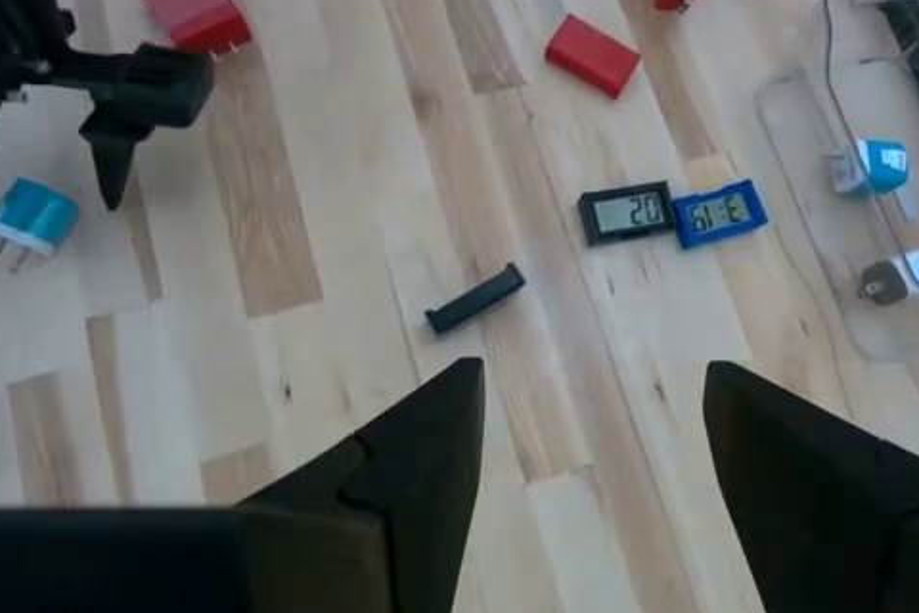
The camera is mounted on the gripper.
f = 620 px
fingertips to the short dark stick (meters) = 0.266
